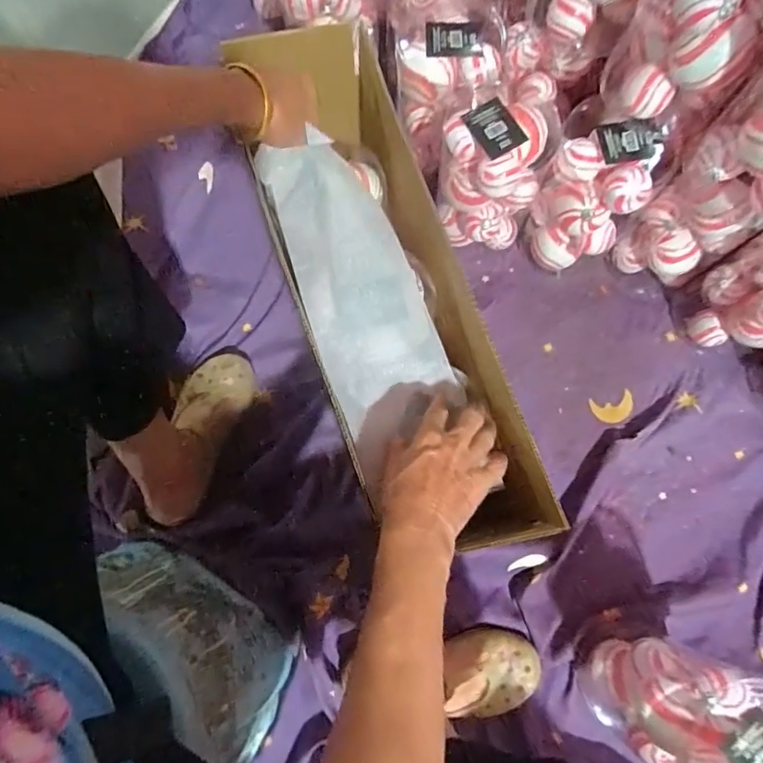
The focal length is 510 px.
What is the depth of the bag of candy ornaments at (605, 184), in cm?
63.6
